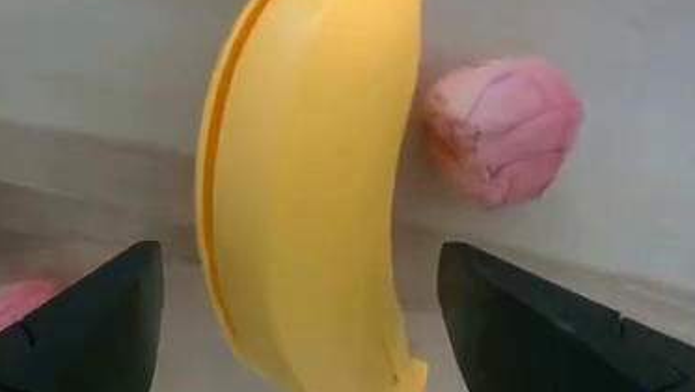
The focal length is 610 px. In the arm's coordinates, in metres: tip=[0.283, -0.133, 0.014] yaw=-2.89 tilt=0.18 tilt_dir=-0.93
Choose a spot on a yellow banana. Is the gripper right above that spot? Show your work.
Yellow banana: at (308, 251)
Spot straight below the gripper: (318, 270)
Error right in the image: about -0.003 m
Error up in the image: about 0.006 m
Image right, in the arm's axes = (cos(yaw), sin(yaw)) = (cos(-2.89), sin(-2.89)) = (-0.969, -0.249)
Image up, in the arm's axes = (-sin(yaw), cos(yaw)) = (0.249, -0.969)
Move = error right * image right + error up * image up = -0.003 * (-0.969, -0.249) + 0.006 * (0.249, -0.969) = (0.004, -0.005) m
Target = tip + move = (0.283, -0.133) + (0.004, -0.005) = (0.287, -0.138) m
Length of the move = sqrt(0.004^2 + (-0.005)^2) = 0.006 m
Lined up (within 0.02 m)? 0.006 < 0.02, so yes
